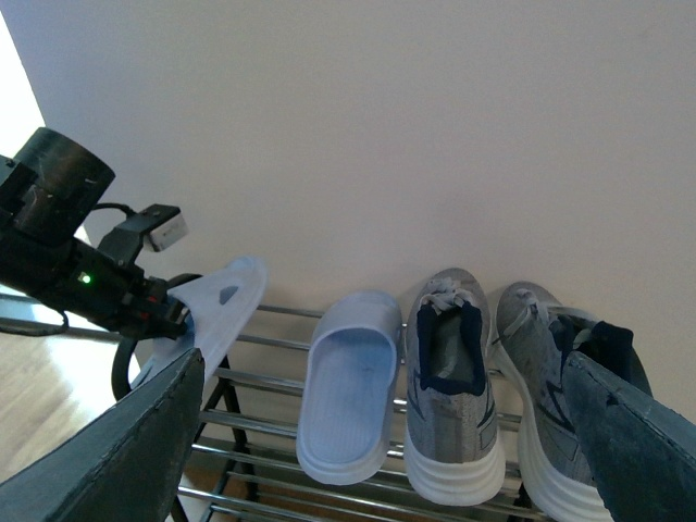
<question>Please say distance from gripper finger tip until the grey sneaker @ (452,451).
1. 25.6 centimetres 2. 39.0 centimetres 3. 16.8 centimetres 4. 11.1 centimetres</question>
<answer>1</answer>
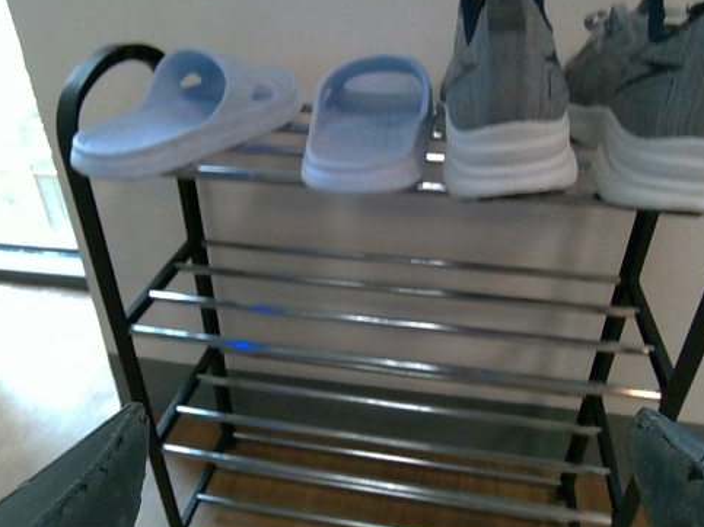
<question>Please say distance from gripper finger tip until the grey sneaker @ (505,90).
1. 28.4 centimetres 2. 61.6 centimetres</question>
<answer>1</answer>
